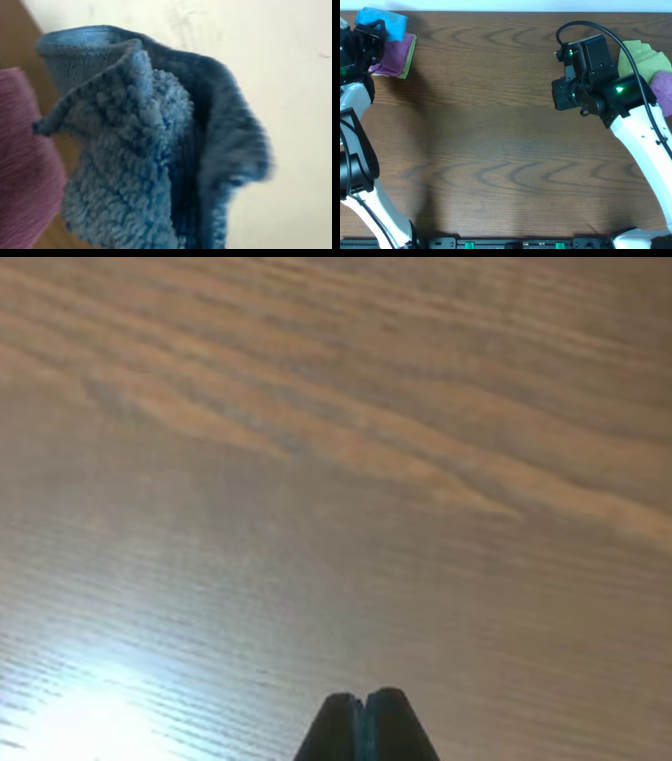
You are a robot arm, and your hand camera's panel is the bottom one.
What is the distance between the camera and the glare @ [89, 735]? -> 320 mm.
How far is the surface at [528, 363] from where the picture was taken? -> 312 mm.
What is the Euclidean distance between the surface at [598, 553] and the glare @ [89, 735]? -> 238 mm.
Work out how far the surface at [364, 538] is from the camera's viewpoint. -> 314 mm.
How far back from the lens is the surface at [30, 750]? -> 322 mm.
